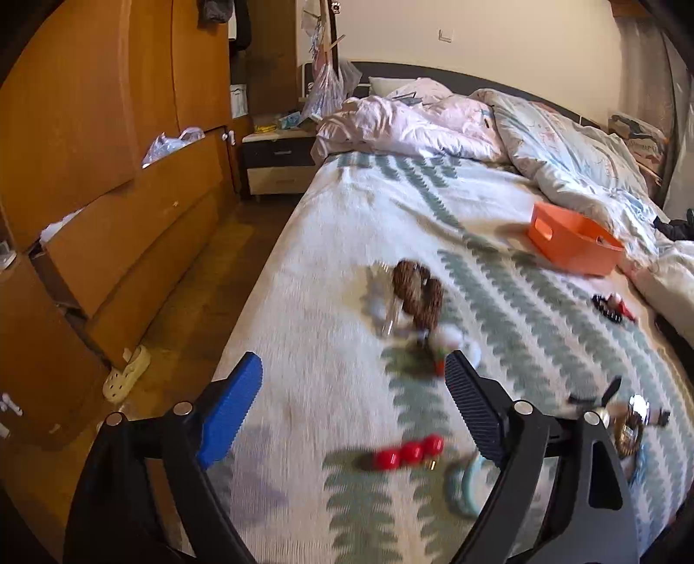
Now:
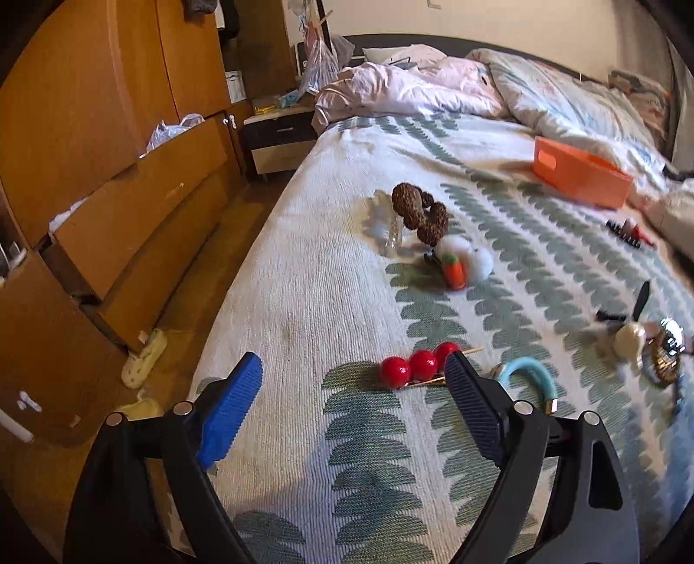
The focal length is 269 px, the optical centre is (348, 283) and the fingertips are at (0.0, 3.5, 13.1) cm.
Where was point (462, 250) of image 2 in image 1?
[454, 343]
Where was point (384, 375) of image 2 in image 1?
[377, 464]
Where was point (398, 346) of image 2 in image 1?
[389, 435]
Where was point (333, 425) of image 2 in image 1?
[332, 498]
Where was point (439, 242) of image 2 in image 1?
[433, 331]
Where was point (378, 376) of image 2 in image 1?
[371, 460]
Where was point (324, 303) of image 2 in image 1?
[323, 388]
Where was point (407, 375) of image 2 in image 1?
[397, 461]
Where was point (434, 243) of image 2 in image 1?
[428, 329]
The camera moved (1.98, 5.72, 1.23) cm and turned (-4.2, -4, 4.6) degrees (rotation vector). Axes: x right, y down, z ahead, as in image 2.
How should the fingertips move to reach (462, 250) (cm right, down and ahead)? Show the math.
Same point in image 1: (454, 343)
Lens distortion: too large to triangulate
Depth ≈ 20.1 cm
Right of the camera ≈ 9.2 cm
Down from the camera ≈ -2.6 cm
Offset = (right, down, depth) − fingertips = (9.2, -2.6, 20.1) − (0.0, 3.5, 13.1) = (9.2, -6.1, 7.0) cm
Between the fingers? no
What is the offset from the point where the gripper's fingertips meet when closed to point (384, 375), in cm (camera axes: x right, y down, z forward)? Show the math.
Same point in image 1: (377, 464)
Lens distortion: too large to triangulate
Depth ≈ 14.7 cm
Right of the camera ≈ 2.0 cm
Down from the camera ≈ 5.3 cm
Offset = (right, down, depth) − fingertips = (2.0, 5.3, 14.7) − (0.0, 3.5, 13.1) = (2.0, 1.8, 1.6) cm
Between the fingers? no
